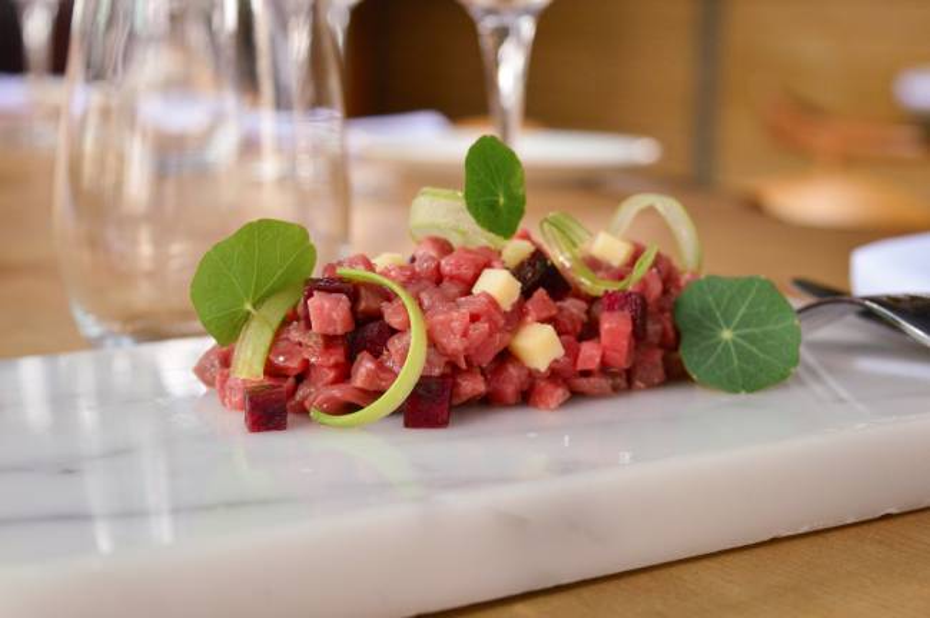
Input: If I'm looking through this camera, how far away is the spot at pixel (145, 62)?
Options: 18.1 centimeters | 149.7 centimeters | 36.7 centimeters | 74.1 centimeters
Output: 74.1 centimeters
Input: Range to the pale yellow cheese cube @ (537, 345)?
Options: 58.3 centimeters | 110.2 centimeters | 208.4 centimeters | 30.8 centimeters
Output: 58.3 centimeters
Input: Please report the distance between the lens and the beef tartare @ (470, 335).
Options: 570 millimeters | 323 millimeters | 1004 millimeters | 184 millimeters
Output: 570 millimeters
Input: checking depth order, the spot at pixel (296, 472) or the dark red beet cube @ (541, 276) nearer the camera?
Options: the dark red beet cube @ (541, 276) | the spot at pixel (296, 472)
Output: the spot at pixel (296, 472)
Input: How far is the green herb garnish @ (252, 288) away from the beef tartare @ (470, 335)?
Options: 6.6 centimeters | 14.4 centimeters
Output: 6.6 centimeters
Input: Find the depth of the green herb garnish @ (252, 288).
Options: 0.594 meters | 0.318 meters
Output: 0.594 meters
